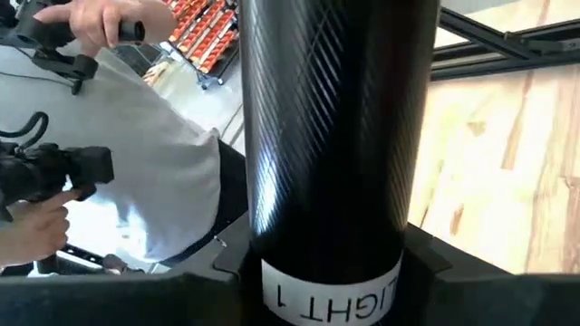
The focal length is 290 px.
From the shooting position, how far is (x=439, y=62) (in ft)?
1.84

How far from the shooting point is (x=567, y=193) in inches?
13.28

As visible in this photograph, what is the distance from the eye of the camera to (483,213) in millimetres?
379

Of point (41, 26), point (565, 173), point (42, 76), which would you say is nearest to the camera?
point (565, 173)

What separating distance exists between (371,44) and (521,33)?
0.59 m

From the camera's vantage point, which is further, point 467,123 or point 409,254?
point 467,123

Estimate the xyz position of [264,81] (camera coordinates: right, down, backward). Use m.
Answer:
(-0.004, -0.015, -0.052)

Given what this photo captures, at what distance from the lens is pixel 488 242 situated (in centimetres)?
35.7

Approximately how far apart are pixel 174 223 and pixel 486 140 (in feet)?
2.00

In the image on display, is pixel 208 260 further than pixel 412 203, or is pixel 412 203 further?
pixel 412 203

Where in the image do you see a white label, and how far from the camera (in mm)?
(331, 294), 60 mm

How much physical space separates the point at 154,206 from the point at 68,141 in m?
0.20

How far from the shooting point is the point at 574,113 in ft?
1.25

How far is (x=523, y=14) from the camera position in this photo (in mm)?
512

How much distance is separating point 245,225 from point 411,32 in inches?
2.35

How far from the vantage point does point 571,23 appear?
434 mm

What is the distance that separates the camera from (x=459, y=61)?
1.747 feet

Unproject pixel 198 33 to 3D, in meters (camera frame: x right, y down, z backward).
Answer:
(-0.921, -1.340, -3.024)
